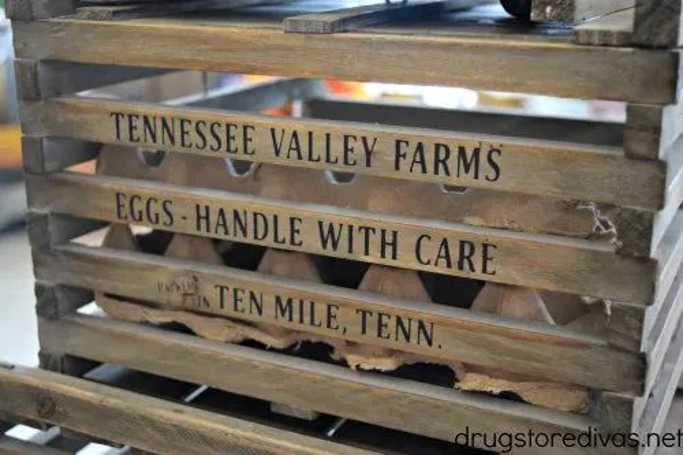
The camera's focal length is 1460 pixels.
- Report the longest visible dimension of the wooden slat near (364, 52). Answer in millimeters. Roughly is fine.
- Best guess, 320 mm.
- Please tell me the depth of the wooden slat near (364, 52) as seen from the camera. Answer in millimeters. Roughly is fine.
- That's 707 mm.
